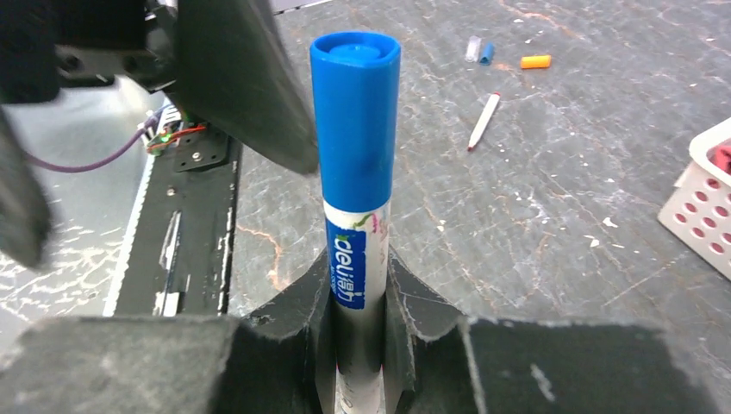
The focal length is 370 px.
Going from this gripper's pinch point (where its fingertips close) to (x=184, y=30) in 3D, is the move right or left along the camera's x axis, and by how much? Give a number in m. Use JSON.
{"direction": "left", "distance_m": 0.062}

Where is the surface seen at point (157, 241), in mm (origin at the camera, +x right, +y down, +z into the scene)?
(-224, 37, 402)

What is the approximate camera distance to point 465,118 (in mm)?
416

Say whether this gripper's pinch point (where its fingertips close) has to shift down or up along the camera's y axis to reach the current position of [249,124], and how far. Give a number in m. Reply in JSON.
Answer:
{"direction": "up", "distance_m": 0.045}

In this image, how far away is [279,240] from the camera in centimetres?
37.6

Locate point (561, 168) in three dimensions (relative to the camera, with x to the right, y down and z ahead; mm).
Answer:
(191, -38, 357)

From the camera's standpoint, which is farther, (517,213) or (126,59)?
(517,213)

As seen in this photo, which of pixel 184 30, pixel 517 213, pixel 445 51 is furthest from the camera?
pixel 445 51

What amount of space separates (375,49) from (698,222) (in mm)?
323

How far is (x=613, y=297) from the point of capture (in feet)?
0.938

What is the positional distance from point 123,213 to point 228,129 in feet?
1.260

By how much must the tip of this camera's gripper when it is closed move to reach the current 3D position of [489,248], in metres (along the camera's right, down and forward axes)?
(0.112, 0.019, 0.178)

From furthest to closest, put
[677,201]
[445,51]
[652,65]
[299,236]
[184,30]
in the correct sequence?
[445,51] > [652,65] > [299,236] > [677,201] > [184,30]

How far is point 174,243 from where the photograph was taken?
1.303 ft

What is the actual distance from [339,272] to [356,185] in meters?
0.027

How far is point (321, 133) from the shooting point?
0.223ft

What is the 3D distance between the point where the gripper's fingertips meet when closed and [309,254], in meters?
0.218

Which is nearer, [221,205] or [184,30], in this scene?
[184,30]

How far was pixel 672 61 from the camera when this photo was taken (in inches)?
15.83

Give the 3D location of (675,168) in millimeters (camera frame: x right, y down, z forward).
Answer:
(282, -36, 333)

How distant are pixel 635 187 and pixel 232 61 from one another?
356 mm

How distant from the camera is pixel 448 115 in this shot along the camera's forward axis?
42.3cm

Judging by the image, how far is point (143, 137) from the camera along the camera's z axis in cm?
50.5

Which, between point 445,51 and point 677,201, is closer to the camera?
point 677,201

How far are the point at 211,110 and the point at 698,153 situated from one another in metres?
0.300

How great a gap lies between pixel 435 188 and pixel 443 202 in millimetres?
18

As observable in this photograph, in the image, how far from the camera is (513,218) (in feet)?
1.111
